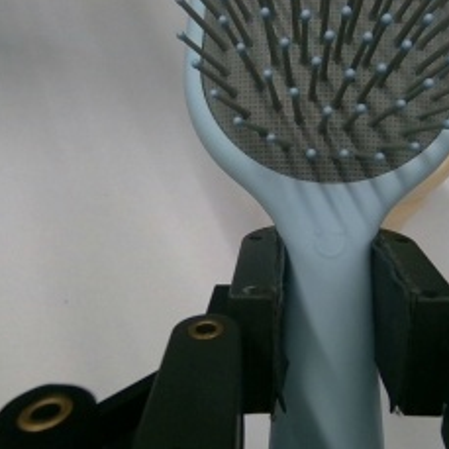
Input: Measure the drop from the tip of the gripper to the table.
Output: 0.151 m
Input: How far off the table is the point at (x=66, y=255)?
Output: 0.000 m
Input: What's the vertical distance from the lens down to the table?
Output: 0.250 m
